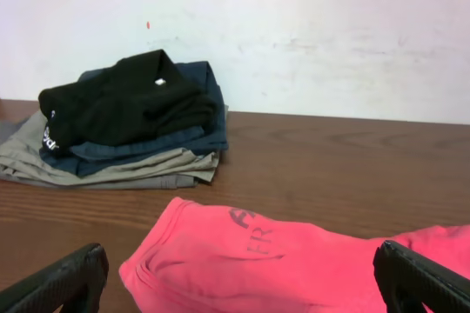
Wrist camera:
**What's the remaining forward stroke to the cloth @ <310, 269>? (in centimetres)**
About 13.4 centimetres

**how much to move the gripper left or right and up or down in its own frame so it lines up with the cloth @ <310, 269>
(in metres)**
Right 0.069 metres; down 0.155 metres

